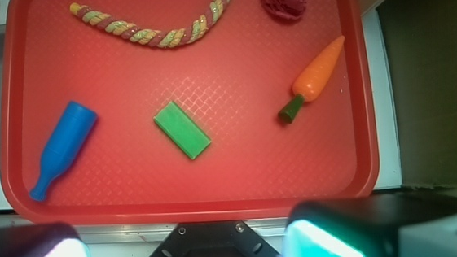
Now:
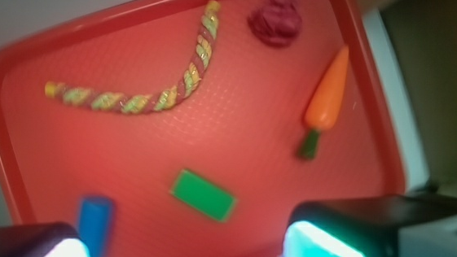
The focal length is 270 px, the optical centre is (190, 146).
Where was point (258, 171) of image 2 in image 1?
[239, 124]
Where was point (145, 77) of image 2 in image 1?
[159, 18]
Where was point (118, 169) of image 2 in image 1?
[111, 90]
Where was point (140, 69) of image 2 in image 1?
[157, 11]
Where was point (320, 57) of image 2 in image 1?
[317, 40]
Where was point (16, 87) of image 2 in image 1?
[46, 0]
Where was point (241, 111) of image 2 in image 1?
[236, 67]
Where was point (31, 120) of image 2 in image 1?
[49, 30]
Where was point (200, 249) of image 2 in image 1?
[166, 184]
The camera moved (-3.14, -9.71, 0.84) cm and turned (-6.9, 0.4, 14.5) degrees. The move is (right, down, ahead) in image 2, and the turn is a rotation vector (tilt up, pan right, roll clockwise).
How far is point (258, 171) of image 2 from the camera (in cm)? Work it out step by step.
Same point in image 1: (239, 124)
Lens distortion: small
Corrected for the turn = (239, 124) rotated by (6.9, -0.4, -14.5) degrees = (227, 80)
Shift in y = 80 - 171 = -91 px
Pixels from centre = 80 - 146 = -66 px
Depth = (focal length × move down - pixels from centre × move ahead) / shift = (270 × (-9.71) - (-66) × 0.84) / (-91) = (-2621.7 - (-55.44)) / (-91) = -2566.26 / (-91) = 28.2 cm
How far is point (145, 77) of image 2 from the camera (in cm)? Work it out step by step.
Same point in image 1: (159, 18)
Lens distortion: small
Corrected for the turn = (159, 18) rotated by (6.9, -0.4, -14.5) degrees = (118, -11)
Shift in y = -11 - 77 = -88 px
Pixels from centre = -11 - 146 = -157 px
Depth = (focal length × move down - pixels from centre × move ahead) / shift = (270 × (-9.71) - (-157) × 0.84) / (-88) = (-2621.7 - (-131.88)) / (-88) = -2489.82 / (-88) = 28.3 cm
